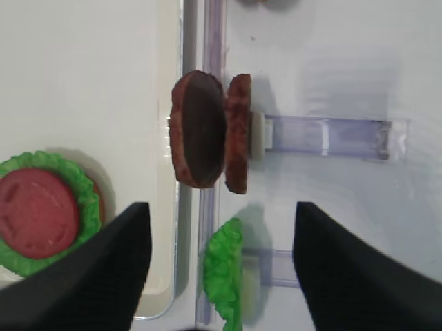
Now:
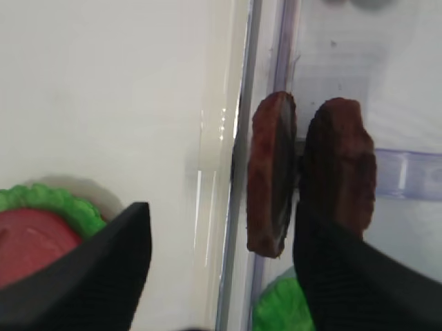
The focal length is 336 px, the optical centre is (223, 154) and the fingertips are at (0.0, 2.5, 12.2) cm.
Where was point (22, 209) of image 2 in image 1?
[28, 169]
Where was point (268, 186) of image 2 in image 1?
[180, 131]
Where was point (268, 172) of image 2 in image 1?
[179, 121]
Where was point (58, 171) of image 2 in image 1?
[55, 144]
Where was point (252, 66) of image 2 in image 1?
[191, 58]
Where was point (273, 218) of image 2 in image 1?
[187, 155]
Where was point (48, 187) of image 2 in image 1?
[46, 153]
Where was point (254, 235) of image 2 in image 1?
[177, 167]
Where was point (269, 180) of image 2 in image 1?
[180, 127]
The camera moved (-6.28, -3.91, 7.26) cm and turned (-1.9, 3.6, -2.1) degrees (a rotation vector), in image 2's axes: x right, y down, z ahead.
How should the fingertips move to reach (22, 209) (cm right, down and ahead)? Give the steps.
Match in image 1: (28, 169)
Lens distortion: small
Corrected for the turn = (28, 169) rotated by (1.9, -3.6, 2.1) degrees = (-1, 150)
Disparity in y = 150 - 209 = -59 px
Pixels from centre = 150 - 154 = -4 px
Depth = (focal length * move down - pixels from centre * move ahead) / disparity = (336 * (-3.91) - (-4) * 7.26) / (-59) = (-1313.76 - (-29.04)) / (-59) = -1284.72 / (-59) = 21.8 cm
Right of the camera ≈ -12.9 cm
Down from the camera ≈ 3.5 cm
Offset = (right, down, depth) - fingertips = (-12.9, 3.5, 21.8) - (0.0, 2.5, 12.2) = (-12.9, 1.0, 9.6) cm
If I closed now, would that point be between the fingertips? no
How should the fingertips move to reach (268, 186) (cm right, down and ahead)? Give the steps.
Match in image 1: (180, 131)
Lens distortion: small
Corrected for the turn = (180, 131) rotated by (1.9, -3.6, 2.1) degrees = (159, 118)
Disparity in x = 159 - 268 = -109 px
Pixels from centre = 159 - 223 = -64 px
Depth = (focal length * move right - pixels from centre * move ahead) / disparity = (336 * (-6.28) - (-64) * 7.26) / (-109) = (-2110.08 - (-464.64)) / (-109) = -1645.44 / (-109) = 15.1 cm
Right of the camera = (x - centre x) * depth / focal length = (268 - 223) * 15.1 / 336 = 2.0 cm
Down from the camera = (y - centre y) * depth / focal length = (186 - 154) * 15.1 / 336 = 1.4 cm
Offset = (right, down, depth) - fingertips = (2.0, 1.4, 15.1) - (0.0, 2.5, 12.2) = (2.0, -1.1, 2.9) cm
If I closed now, would that point be between the fingertips? no
